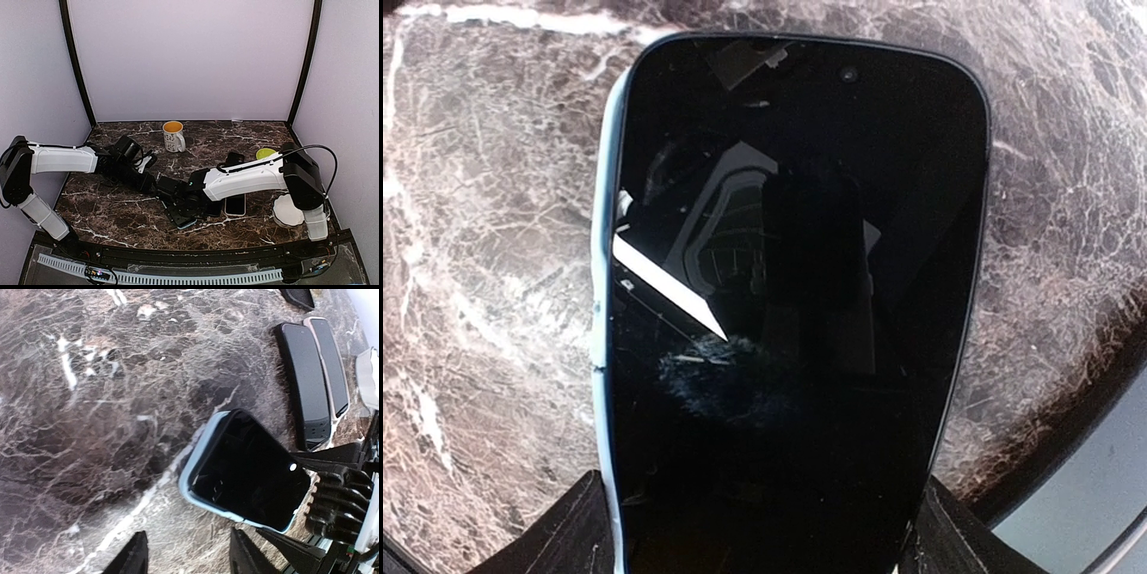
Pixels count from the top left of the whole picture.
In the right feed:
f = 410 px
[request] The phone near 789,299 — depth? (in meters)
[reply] Looks like 0.083 m.
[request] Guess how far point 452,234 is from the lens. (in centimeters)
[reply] Roughly 9.1 cm.
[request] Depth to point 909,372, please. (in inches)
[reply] I'd estimate 3.3 in.
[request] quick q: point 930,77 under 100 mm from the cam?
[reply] yes
